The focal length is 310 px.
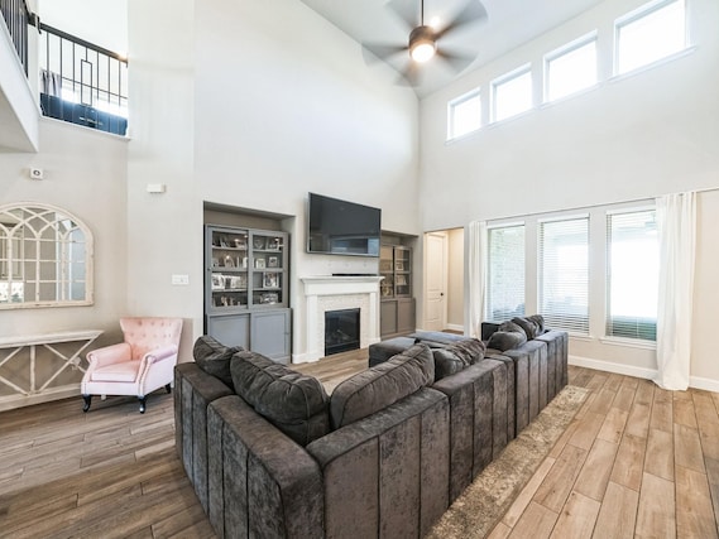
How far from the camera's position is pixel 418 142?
6662 millimetres

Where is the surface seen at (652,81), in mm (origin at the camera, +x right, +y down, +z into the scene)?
(3724, -2394, 3908)

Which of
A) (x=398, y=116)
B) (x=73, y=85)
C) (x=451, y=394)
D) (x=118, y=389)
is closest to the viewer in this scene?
(x=451, y=394)

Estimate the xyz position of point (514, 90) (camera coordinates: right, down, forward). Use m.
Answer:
(2.68, -3.10, 5.33)

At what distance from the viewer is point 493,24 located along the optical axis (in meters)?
4.73

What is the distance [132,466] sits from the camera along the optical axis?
2154mm

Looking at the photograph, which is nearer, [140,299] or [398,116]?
[140,299]

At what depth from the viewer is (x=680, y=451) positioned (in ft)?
7.52

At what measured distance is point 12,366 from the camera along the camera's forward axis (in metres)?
3.09

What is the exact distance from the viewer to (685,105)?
12.1 ft

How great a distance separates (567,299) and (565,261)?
57 cm

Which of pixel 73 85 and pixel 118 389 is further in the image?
pixel 73 85

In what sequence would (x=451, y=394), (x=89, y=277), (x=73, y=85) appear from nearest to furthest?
(x=451, y=394)
(x=89, y=277)
(x=73, y=85)

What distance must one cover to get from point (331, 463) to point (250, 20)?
519 centimetres

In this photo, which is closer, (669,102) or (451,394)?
(451,394)

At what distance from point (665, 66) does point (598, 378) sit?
13.0 ft

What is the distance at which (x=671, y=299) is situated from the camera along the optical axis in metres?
3.69

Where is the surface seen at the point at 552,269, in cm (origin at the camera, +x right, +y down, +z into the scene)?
(300, 0, 479)

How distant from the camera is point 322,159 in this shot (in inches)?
193

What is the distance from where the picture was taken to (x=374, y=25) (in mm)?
5011

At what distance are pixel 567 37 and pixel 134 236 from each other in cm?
659

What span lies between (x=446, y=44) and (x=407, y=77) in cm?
54

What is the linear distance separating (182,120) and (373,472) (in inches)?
161
